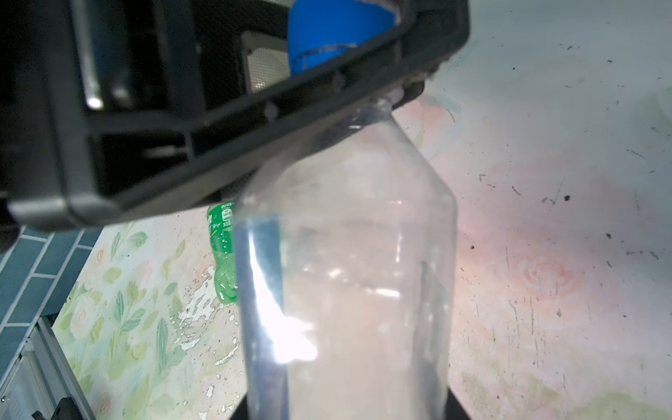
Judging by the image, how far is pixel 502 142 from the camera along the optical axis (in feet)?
0.90

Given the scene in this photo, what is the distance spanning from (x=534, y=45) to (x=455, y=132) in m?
0.11

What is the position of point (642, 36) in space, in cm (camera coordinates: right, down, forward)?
(26.3, -14.0, 24.6)

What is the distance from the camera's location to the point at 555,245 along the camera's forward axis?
233 mm

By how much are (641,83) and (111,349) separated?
0.70 m

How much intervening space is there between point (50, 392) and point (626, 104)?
0.84 m

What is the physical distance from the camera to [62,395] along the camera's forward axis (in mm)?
487

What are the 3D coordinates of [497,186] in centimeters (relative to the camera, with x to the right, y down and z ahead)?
(14.7, -2.0, 26.6)

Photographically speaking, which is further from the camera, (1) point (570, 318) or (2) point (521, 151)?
(2) point (521, 151)

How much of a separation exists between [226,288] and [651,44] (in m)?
0.44

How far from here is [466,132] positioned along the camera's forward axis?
11.58 inches

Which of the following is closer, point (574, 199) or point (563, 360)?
point (563, 360)

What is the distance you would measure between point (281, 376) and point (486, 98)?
12.39 inches

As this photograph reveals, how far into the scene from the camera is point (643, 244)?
208mm

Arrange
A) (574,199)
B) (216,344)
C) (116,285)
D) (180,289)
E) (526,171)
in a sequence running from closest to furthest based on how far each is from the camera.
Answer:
(574,199), (526,171), (216,344), (180,289), (116,285)

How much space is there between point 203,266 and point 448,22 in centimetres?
42.6

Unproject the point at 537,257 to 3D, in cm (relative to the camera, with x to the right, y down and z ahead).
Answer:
(16.3, 3.6, 23.7)

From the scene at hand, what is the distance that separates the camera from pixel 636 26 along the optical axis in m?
0.25

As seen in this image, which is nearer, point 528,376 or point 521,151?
point 528,376

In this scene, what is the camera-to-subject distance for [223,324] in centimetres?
37.1

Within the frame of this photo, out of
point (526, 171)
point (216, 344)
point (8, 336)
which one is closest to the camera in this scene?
point (526, 171)

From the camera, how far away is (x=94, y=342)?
1.600ft

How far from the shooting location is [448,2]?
61mm
